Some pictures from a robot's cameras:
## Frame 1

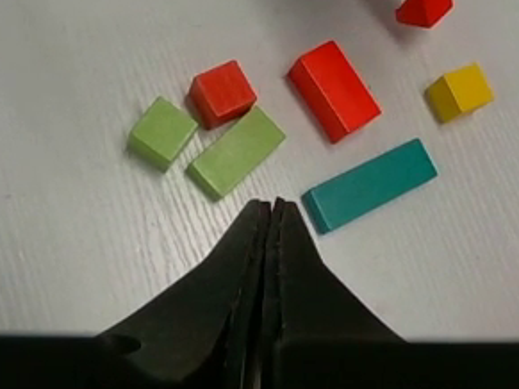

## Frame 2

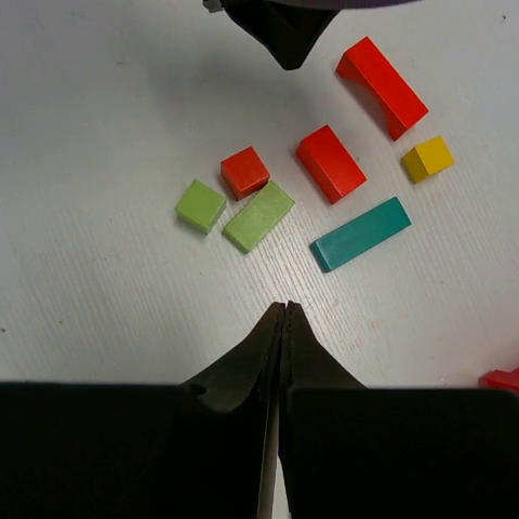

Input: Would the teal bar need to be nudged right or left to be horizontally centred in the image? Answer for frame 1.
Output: left
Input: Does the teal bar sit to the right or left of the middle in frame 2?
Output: right
